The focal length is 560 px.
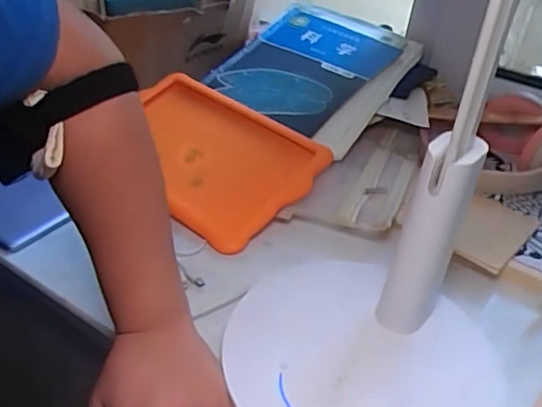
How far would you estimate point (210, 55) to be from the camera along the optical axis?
0.834 meters

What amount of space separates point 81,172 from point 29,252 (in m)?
0.184

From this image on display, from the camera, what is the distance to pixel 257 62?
0.750 m

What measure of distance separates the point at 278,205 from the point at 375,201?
105 millimetres

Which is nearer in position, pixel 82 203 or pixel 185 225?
pixel 82 203

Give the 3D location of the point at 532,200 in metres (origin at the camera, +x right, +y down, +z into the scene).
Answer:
(0.302, -0.004, 0.644)

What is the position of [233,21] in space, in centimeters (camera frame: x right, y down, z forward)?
(-5.5, -26.8, 82.0)

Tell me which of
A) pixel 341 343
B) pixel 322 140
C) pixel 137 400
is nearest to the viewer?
pixel 137 400

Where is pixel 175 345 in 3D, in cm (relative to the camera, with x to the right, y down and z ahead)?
(-6.7, 9.9, 39.1)

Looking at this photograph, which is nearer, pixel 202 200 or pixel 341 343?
pixel 341 343

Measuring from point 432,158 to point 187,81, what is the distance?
0.418m

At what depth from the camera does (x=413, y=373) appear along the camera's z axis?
0.424m

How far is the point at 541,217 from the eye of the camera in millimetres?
618

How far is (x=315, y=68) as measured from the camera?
725 millimetres

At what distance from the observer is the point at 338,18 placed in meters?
0.804

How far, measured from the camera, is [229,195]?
58.4 cm

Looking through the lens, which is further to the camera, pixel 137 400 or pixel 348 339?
pixel 348 339

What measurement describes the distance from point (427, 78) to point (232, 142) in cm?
29.4

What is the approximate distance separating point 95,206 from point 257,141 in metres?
0.285

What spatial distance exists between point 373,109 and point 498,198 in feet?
0.588

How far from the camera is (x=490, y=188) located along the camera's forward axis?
0.643m

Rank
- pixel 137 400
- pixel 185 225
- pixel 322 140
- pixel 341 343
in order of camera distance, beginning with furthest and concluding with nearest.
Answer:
pixel 322 140, pixel 185 225, pixel 341 343, pixel 137 400

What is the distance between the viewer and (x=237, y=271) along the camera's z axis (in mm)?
518
